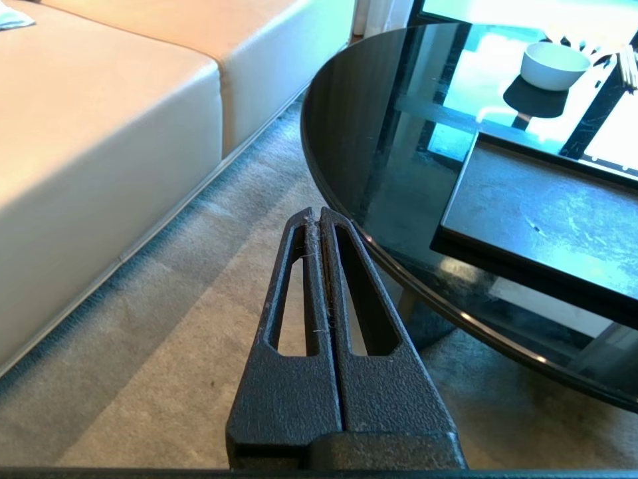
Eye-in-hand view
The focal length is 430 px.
**Question:** the depth at point column 220, row 284?
**Answer:** Somewhere near 100.3 cm.

**Question:** Is point column 150, row 265 out past 200 cm from the camera?
**Answer:** no

**Question:** quick q: point column 300, row 34 farther from cam than point column 32, row 135?
**Answer:** yes

**Question:** Point column 431, row 266: more than 120 cm from the lens or not?
**Answer:** no

**Question:** What's the distance from my viewpoint to point column 581, row 338?
**Answer:** Roughly 47.2 cm from the viewpoint.

